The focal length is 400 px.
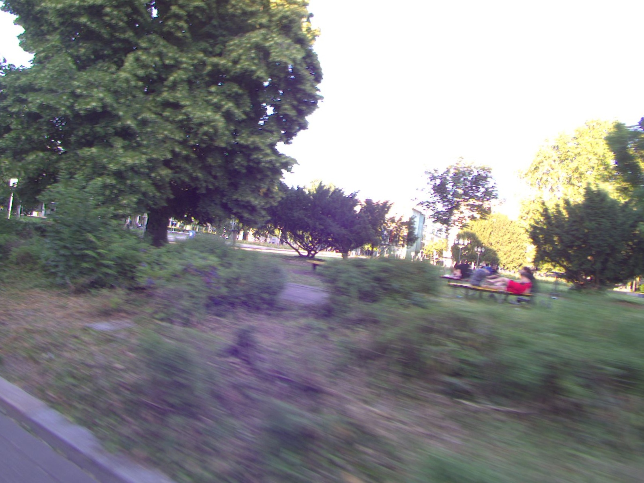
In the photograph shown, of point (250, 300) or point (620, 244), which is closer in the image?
point (250, 300)

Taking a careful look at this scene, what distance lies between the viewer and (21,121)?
394 inches

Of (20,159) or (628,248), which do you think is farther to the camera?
(628,248)

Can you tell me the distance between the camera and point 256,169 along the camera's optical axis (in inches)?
524

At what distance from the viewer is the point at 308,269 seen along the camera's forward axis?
712 inches

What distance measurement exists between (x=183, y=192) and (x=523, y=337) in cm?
1404

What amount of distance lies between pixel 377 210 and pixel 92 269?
73.3ft

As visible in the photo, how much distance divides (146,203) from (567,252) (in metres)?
21.2

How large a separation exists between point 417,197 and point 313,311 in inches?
744

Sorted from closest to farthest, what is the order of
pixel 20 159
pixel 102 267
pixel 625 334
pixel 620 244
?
pixel 625 334
pixel 102 267
pixel 20 159
pixel 620 244

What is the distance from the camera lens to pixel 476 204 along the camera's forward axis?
22628 millimetres

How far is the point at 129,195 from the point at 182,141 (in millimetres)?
2320

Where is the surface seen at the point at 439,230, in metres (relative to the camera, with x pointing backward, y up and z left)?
(-23.11, 0.57, -6.73)

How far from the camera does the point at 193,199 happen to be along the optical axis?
1576 cm

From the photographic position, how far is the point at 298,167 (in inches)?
511

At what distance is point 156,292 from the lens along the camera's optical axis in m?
6.03

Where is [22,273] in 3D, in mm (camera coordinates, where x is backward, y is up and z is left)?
(-7637, -605, 5916)

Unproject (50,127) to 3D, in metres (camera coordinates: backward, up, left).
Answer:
(-9.88, 2.77, 6.87)

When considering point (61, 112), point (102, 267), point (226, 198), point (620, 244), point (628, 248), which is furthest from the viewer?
point (628, 248)

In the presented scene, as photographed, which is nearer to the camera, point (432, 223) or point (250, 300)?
point (250, 300)

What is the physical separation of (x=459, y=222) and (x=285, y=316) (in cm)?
1892

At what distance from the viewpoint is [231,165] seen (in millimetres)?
13082

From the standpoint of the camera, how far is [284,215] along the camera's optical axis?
24.4 m
